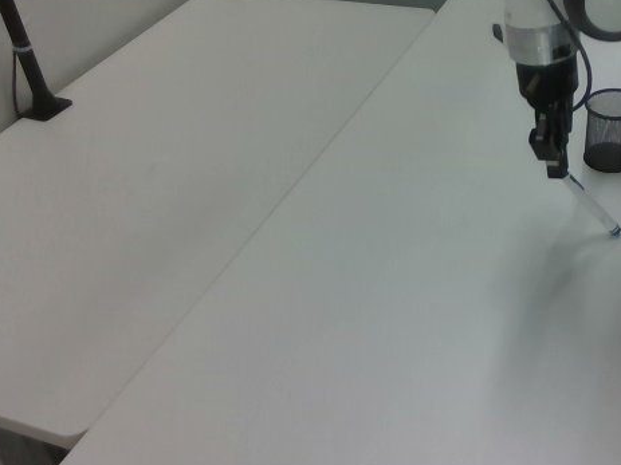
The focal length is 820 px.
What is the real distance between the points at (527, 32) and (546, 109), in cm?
10.5
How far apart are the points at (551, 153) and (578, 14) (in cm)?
22.4
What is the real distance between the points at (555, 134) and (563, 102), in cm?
4.2
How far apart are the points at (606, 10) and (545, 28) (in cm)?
12.4
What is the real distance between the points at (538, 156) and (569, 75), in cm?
11.2
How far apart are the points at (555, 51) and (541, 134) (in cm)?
10.6
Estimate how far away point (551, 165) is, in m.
1.065
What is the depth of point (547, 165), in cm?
106.6
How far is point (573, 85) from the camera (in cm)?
99.1
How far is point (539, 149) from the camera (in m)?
1.016
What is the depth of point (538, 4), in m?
0.919
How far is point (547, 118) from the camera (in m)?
1.000
